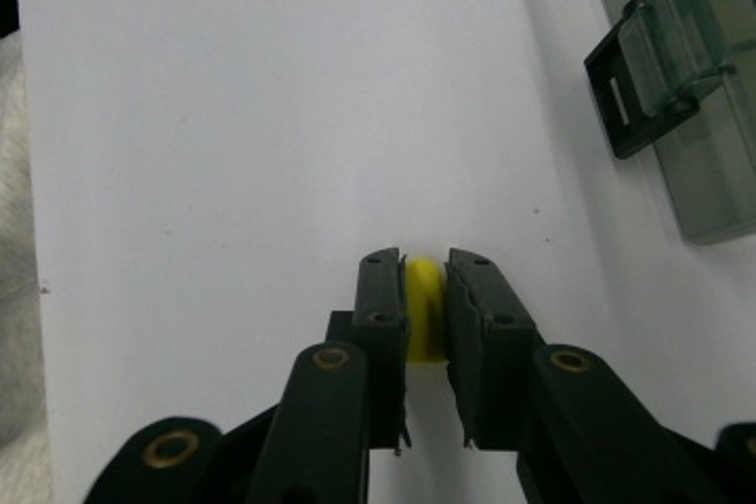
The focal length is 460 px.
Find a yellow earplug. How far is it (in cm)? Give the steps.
Position in the image: (423, 271)
Endpoints: (425, 259), (425, 362)
Size in pixels = 362 - 259 = 103 px
Physical size ≈ 2.1 cm
Distance from the camera = focal length · physical size / size in pixels = 460 · 2.1 / 103 = 9.4 cm
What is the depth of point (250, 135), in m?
0.124
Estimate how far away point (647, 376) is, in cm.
10.7
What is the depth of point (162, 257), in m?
0.121
